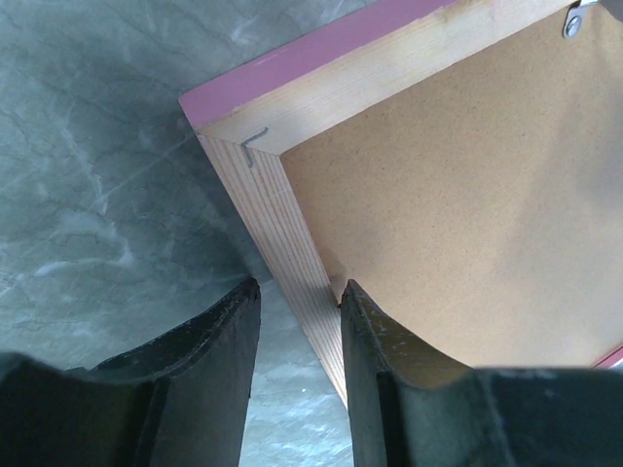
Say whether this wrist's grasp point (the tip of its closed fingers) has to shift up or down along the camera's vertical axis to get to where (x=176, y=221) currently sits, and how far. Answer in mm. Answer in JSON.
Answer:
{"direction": "up", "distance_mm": 22}

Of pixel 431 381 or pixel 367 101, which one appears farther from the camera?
pixel 367 101

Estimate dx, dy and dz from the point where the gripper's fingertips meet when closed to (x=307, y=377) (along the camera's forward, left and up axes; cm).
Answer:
(5.6, -0.2, -5.2)

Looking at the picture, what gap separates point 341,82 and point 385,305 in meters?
0.111

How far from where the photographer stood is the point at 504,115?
0.466 feet

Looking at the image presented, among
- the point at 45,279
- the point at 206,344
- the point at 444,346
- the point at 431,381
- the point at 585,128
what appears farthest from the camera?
the point at 444,346

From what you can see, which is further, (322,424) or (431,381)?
(322,424)

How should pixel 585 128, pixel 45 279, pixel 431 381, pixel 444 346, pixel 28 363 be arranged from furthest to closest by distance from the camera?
1. pixel 444 346
2. pixel 585 128
3. pixel 45 279
4. pixel 431 381
5. pixel 28 363

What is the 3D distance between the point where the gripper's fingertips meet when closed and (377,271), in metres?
0.033

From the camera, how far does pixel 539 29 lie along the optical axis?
12.6 cm

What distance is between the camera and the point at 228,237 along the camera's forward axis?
0.438 feet

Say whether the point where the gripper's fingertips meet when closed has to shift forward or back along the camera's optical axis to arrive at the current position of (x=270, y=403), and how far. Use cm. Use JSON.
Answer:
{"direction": "forward", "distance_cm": 5.5}

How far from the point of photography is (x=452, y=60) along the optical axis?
10.7 centimetres

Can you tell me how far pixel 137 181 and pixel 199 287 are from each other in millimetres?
45

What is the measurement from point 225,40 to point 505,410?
0.314ft

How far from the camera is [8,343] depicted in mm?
121

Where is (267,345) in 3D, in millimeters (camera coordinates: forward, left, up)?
(176, 18, -47)

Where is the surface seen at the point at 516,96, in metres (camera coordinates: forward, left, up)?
(0.139, -0.069, 0.046)

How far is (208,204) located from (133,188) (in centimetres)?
2.1

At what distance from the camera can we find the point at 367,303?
0.116 m

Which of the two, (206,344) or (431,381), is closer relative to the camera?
(431,381)

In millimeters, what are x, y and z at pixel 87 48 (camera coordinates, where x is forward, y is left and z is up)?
(88, 47, 39)

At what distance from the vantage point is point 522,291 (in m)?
0.236

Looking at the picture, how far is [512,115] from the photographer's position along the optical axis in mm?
144

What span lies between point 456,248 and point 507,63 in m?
0.077

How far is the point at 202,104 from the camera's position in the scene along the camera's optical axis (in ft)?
0.308

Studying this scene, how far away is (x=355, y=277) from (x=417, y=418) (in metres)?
0.111
